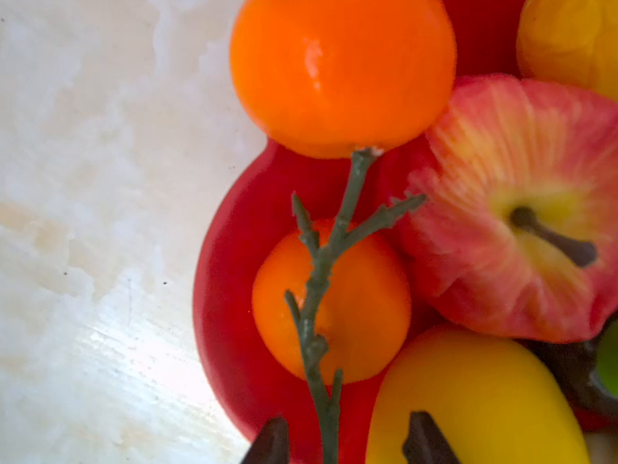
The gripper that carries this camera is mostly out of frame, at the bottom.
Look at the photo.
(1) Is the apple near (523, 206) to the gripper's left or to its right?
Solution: Right.
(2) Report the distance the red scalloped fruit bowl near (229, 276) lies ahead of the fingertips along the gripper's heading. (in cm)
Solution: 2 centimetres.
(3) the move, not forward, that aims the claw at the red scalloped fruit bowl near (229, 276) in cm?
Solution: 3 centimetres left, 3 centimetres up.
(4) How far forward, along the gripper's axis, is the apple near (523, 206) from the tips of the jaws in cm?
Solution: 1 centimetre.
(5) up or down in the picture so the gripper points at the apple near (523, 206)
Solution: Up.
